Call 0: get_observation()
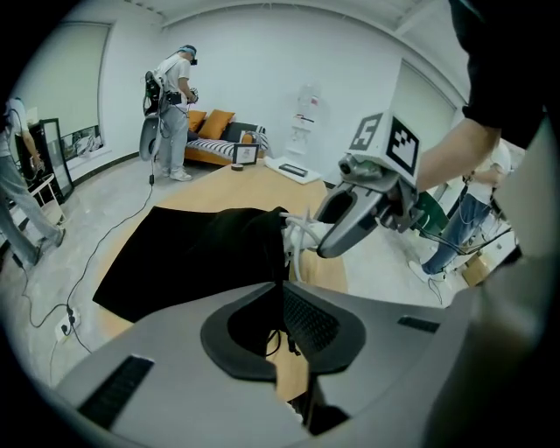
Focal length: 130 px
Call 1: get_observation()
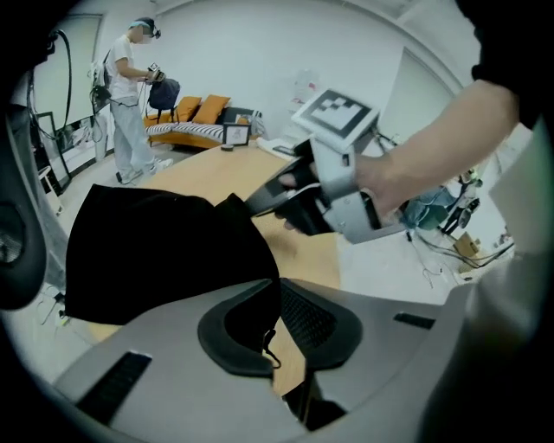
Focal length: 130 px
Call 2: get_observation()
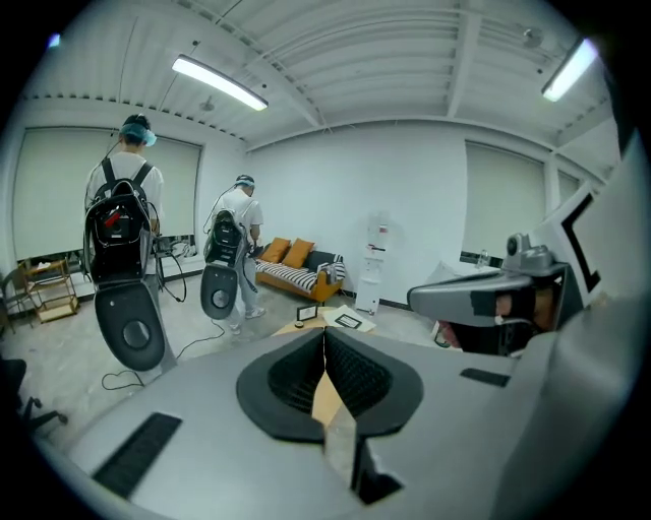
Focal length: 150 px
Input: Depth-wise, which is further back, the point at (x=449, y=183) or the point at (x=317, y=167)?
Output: the point at (x=317, y=167)
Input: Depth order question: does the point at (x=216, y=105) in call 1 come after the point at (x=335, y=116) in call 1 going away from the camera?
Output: yes
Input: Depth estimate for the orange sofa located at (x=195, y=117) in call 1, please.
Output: 1.33 m
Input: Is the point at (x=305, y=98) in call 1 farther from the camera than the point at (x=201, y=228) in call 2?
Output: no
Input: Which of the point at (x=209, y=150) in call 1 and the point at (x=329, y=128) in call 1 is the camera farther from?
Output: the point at (x=209, y=150) in call 1
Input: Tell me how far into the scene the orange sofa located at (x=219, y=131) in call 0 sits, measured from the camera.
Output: 1.49 m
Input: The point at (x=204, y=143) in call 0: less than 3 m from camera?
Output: yes
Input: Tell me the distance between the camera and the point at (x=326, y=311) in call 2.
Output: 1.02 m
